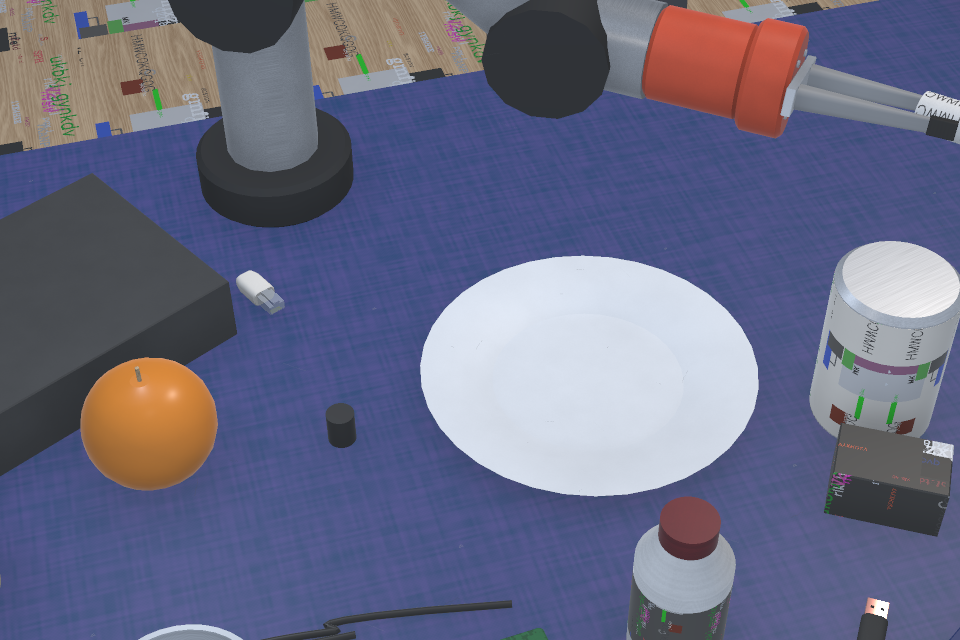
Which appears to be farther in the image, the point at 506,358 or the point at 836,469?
the point at 506,358

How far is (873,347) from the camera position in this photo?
86.4 cm

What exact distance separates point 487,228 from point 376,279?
9.3 cm

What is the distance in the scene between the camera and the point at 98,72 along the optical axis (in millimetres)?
2867

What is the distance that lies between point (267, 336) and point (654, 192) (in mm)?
305

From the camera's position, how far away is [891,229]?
1074 millimetres

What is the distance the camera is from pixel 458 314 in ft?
3.26

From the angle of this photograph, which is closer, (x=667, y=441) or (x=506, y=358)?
(x=667, y=441)

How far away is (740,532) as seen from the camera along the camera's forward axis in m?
0.88

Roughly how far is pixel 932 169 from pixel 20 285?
0.65 meters

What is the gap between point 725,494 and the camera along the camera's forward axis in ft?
2.95

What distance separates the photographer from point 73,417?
0.93 meters

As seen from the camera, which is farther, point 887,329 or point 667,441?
point 667,441

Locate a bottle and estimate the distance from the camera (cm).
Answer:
[682, 576], 75.4 cm

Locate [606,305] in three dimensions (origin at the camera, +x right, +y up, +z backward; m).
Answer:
(0.084, 0.010, -1.009)

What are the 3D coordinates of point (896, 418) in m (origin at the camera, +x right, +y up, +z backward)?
(0.246, -0.058, -0.899)

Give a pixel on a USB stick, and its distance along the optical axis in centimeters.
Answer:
(874, 620), 82.2 centimeters

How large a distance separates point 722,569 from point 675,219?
1.243 feet

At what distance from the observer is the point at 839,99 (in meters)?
0.96
